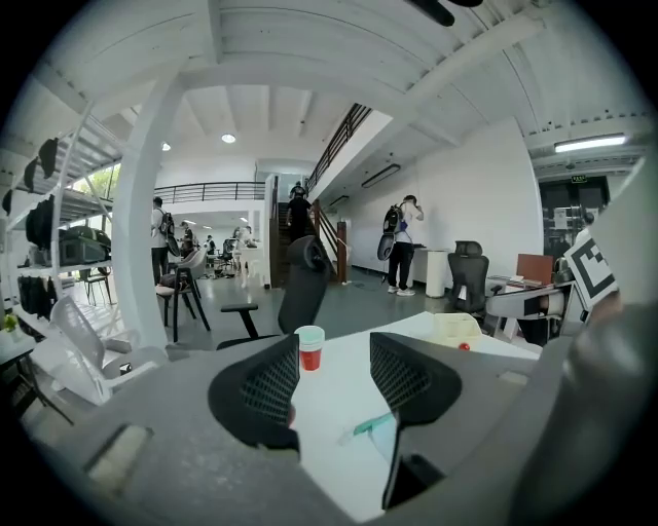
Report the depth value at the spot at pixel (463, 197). Around 1.80 m.
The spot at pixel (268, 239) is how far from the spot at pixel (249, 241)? Around 0.58 m.
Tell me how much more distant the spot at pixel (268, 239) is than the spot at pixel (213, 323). Around 1.27 m.
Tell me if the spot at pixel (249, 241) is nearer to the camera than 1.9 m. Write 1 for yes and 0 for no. 0
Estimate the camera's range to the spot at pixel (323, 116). Around 2.60 m.
